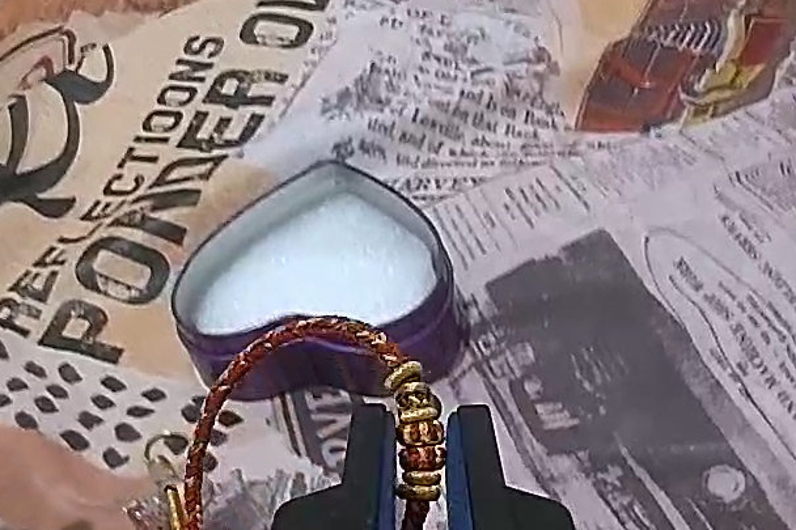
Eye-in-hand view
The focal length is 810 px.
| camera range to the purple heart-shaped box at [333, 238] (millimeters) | 310 |
